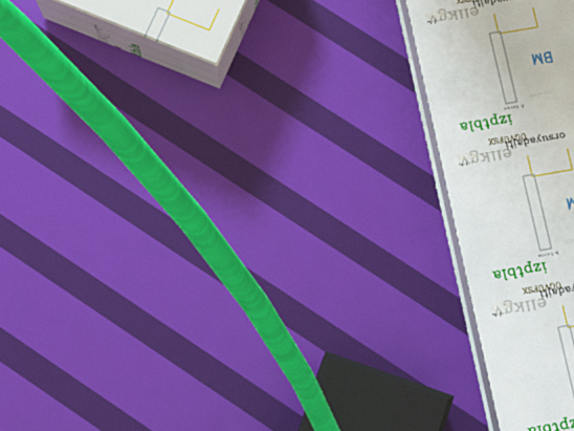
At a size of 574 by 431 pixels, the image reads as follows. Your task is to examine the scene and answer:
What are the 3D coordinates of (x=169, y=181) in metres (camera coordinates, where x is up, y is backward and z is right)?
(0.008, -0.293, -0.029)

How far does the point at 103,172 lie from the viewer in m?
0.48

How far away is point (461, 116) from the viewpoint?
0.47 metres

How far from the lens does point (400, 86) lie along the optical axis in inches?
19.40

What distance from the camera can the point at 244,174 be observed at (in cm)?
48.3

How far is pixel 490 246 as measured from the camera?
1.497ft

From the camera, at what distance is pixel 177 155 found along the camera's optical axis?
0.48 m

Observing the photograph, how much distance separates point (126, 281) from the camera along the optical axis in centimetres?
47.1

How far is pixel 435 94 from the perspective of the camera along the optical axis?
0.47 m

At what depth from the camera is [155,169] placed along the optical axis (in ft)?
0.95
